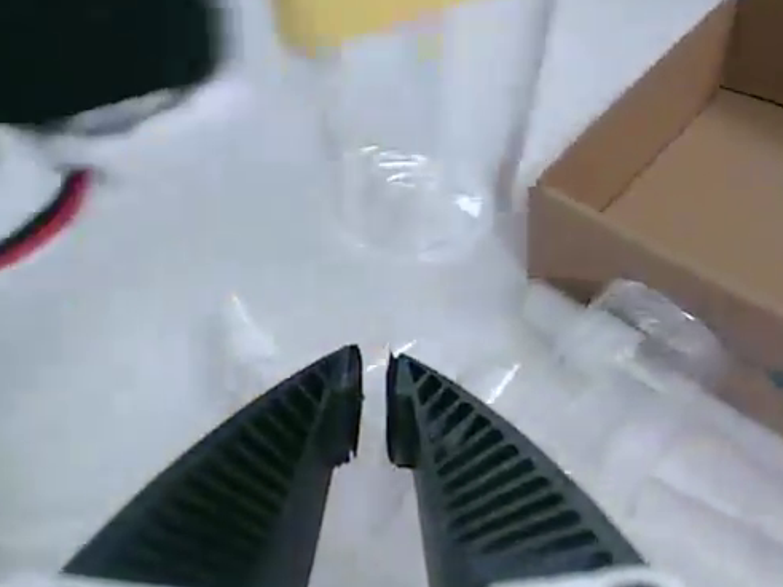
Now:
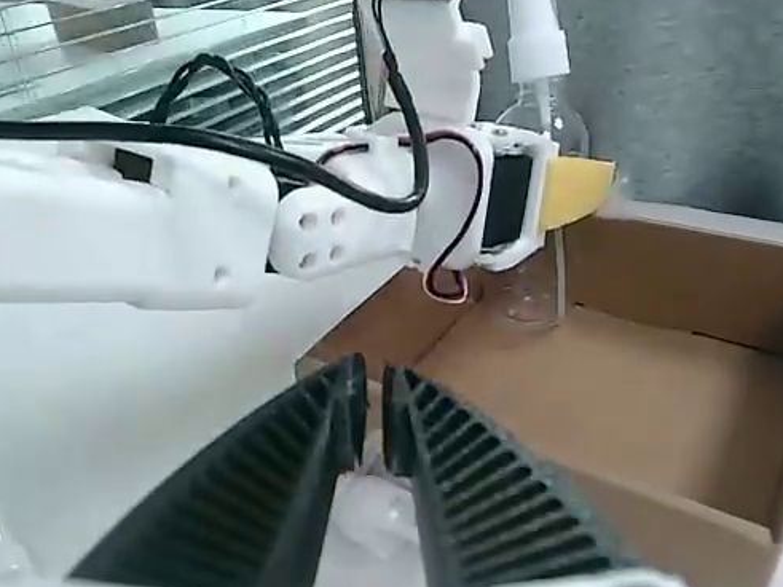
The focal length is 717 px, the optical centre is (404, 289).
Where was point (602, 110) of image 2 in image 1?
out of view
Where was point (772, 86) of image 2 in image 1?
out of view
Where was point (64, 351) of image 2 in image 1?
[302, 151]
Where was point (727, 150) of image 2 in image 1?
out of view
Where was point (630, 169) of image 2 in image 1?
out of view
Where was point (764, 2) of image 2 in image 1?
out of view
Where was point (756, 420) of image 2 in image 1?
out of view
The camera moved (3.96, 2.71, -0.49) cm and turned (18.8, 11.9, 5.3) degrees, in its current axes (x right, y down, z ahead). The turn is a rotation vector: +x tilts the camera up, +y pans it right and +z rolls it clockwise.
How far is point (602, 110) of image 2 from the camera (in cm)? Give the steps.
In image 1: out of view, so can't triangulate
Depth by eye ~ 49.7 cm
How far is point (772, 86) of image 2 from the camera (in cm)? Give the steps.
In image 1: out of view, so can't triangulate
Depth by eye ~ 43.2 cm
